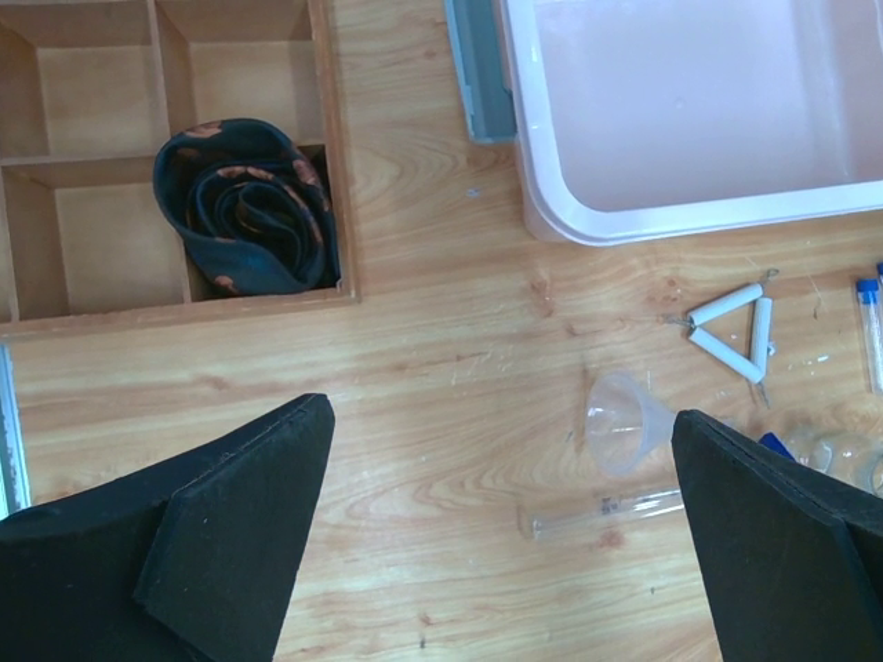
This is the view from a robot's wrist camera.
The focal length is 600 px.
Looking at the image, does the pale triangle near (726, 304) sit to the right of the end effector? (yes/no)
=> Yes
